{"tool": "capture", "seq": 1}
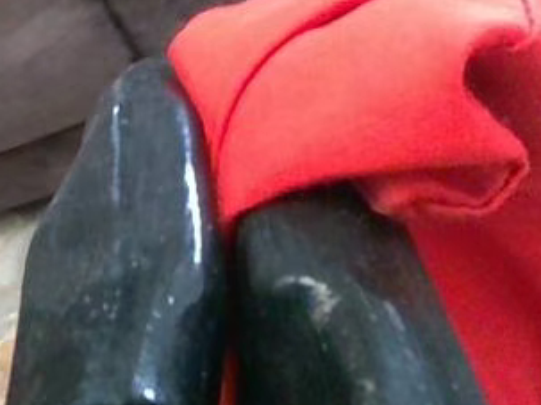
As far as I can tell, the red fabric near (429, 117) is 6.0 centimeters from the camera.
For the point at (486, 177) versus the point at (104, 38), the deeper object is the point at (104, 38).
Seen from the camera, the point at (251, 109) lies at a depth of 6.6 centimeters.
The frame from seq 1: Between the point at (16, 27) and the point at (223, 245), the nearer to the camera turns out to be the point at (223, 245).
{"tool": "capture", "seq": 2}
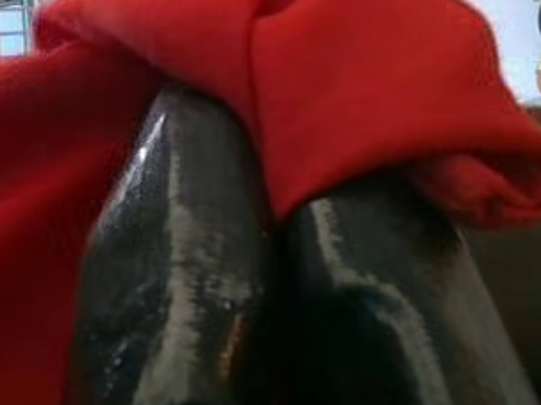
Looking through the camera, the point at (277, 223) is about 6.3 centimeters away.
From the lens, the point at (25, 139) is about 9.3 centimeters away.
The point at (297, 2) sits 7.4 centimeters from the camera.
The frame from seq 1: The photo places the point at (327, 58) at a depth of 6.5 centimeters.
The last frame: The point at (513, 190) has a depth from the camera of 6.8 centimeters.
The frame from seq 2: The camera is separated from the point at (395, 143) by 6.4 centimeters.
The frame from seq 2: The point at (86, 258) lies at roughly 6.0 centimeters from the camera.
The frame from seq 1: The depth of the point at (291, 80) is 6.5 centimeters.
